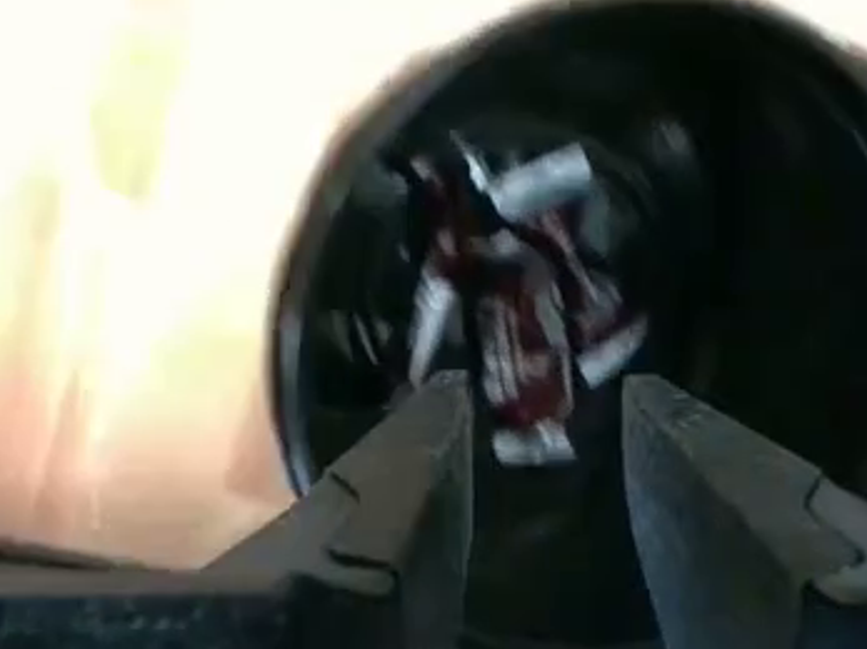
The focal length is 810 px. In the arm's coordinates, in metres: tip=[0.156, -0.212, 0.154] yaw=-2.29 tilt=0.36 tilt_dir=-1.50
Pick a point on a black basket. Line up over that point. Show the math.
Black basket: pixel (670, 313)
Going straight down, the gripper lands at: (395, 288)
Gap right in the picture: about 0.084 m
Gap up in the picture: about -0.009 m
Picture right, in the arm's axes = (cos(yaw), sin(yaw)) = (cos(-2.29), sin(-2.29)) = (-0.659, -0.752)
Picture up, in the arm's axes = (-sin(yaw), cos(yaw)) = (0.752, -0.659)
Move = gap right * picture right + gap up * picture up = 0.084 * (-0.659, -0.752) + (-0.009) * (0.752, -0.659) = (-0.062, -0.057) m
Target = tip + move = (0.156, -0.212) + (-0.062, -0.057) = (0.094, -0.269) m
Distance to move = sqrt((-0.062)^2 + (-0.057)^2) = 0.084 m
Lined up to begin with (within 0.02 m)? 0.084 >= 0.02, so no
